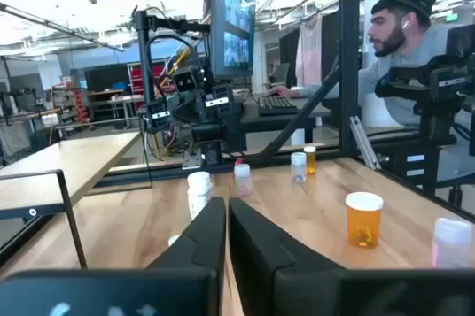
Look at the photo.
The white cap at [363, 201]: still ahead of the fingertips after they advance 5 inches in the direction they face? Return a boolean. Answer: true
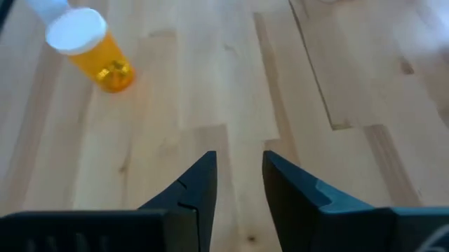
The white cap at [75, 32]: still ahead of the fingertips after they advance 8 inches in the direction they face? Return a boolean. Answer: false
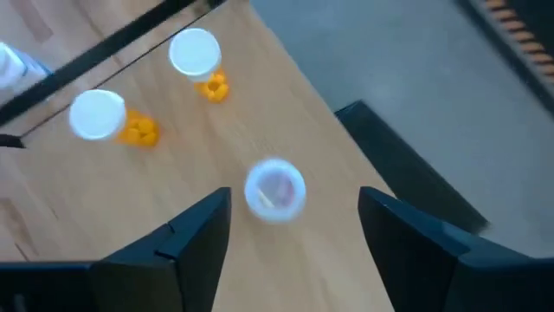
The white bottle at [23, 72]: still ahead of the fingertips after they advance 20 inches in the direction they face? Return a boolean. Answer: false
